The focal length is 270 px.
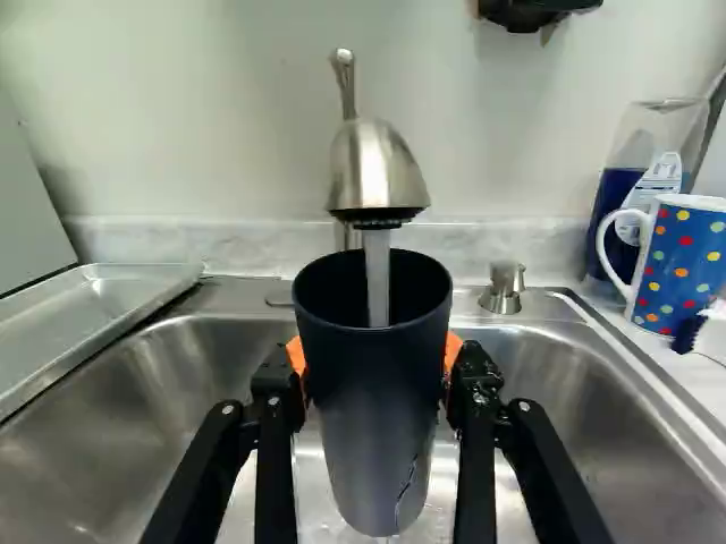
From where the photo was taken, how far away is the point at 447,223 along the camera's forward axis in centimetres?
41.0

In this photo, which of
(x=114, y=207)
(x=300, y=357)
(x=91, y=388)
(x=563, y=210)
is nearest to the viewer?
(x=300, y=357)

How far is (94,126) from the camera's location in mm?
411

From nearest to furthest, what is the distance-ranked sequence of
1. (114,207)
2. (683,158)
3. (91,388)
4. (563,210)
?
(91,388) → (683,158) → (563,210) → (114,207)

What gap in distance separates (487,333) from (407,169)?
25.3 cm

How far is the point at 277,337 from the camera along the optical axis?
0.36m

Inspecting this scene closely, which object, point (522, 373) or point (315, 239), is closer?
point (522, 373)

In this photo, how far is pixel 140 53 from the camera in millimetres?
366

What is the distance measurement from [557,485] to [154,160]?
1.941 ft

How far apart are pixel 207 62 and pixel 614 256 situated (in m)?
0.59

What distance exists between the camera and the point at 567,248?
40.4 centimetres

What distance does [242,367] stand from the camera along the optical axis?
0.37 metres

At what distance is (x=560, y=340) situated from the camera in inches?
11.46

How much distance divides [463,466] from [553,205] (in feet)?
1.38

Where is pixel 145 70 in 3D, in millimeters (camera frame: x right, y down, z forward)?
(-323, -302, 375)

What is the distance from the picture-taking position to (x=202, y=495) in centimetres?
9.0

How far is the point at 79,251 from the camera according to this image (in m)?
0.48

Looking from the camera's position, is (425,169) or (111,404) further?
(425,169)

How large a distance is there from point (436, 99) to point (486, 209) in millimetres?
167

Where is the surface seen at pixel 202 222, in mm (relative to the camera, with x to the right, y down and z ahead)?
(-281, -100, 447)

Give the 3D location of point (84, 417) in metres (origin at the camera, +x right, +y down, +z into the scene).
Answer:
(-0.277, 0.129, 0.253)

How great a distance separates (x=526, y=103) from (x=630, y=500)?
0.43m

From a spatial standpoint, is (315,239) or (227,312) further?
(315,239)
